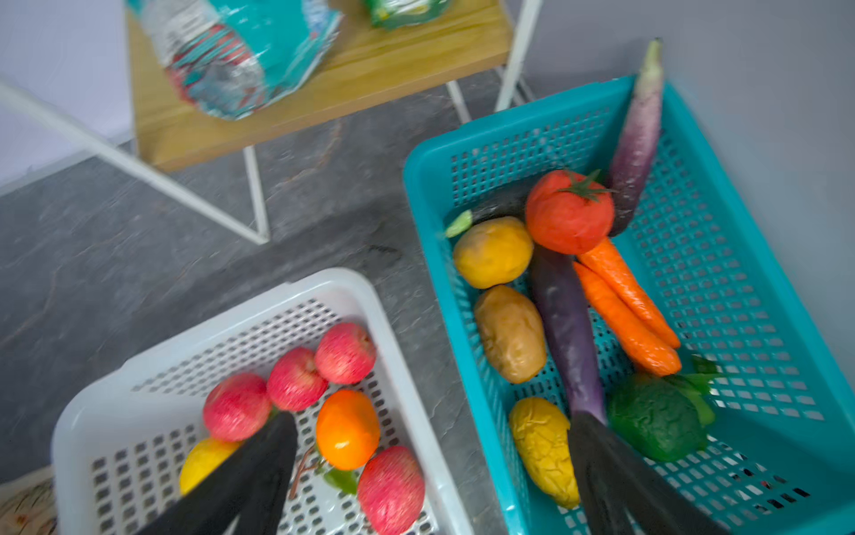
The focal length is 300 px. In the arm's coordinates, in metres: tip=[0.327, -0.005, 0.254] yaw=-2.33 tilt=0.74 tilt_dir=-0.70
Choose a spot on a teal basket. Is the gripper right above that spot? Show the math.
Teal basket: at (532, 110)
Where the gripper would land: (441, 371)
Error right in the image ≈ 0.089 m
Error up in the image ≈ 0.218 m
Image right, in the arm's axes = (cos(yaw), sin(yaw)) = (cos(-2.33), sin(-2.33)) = (-0.688, -0.725)
Image up, in the arm's axes = (-sin(yaw), cos(yaw)) = (0.725, -0.688)
Move = error right × image right + error up × image up = 0.089 × (-0.688, -0.725) + 0.218 × (0.725, -0.688) = (0.097, -0.215) m
New position = tip + move = (0.327, -0.005) + (0.097, -0.215) = (0.424, -0.220) m
Length of the move = √(0.097² + (-0.215)²) = 0.236 m
Lined up (within 0.02 m)? 0.236 ≥ 0.02, so no
